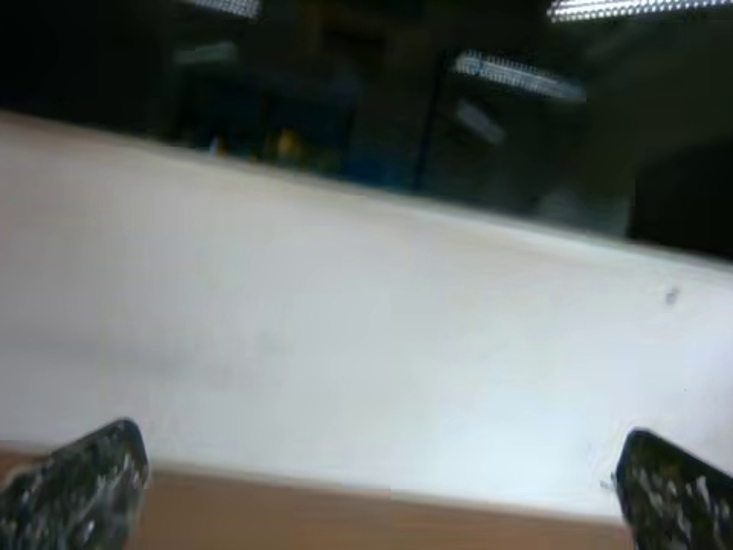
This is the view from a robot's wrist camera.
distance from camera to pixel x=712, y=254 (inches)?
29.5 in
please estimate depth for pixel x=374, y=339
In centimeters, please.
63.9 cm
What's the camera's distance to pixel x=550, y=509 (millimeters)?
678 mm
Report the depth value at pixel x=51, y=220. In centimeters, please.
59.9 cm
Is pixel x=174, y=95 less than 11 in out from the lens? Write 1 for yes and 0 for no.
0
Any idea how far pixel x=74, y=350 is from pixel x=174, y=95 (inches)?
14.0 in
